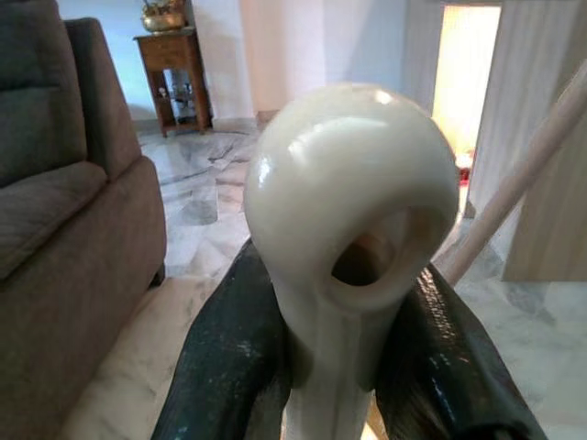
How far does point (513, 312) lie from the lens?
104.0cm

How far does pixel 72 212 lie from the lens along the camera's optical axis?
31.75 inches

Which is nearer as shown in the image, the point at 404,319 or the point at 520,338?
the point at 404,319

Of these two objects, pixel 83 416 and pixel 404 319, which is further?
pixel 83 416

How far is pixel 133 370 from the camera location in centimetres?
99.0

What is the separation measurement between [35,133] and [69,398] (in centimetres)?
57.9

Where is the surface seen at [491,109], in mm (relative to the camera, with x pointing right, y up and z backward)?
(634, 361, -1225)

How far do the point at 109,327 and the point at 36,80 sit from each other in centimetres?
58.7

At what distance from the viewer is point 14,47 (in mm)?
781

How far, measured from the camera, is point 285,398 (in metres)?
0.071

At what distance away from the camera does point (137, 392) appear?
930mm

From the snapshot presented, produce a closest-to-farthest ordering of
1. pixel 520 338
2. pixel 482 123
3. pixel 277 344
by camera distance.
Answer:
pixel 277 344
pixel 520 338
pixel 482 123

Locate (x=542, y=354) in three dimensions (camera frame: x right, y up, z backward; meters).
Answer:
(0.602, -0.334, -0.919)

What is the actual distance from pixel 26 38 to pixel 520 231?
1.303m

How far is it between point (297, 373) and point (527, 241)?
3.925ft

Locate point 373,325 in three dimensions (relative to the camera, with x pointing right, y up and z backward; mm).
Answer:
(12, -17, -60)

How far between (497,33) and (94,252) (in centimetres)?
131.6

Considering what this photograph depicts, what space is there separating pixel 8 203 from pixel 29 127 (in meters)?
0.176

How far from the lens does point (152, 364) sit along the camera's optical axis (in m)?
1.002

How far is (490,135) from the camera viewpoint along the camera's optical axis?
123.4 cm

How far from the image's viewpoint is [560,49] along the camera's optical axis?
0.854 metres

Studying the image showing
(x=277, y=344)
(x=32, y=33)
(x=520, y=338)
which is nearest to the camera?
(x=277, y=344)
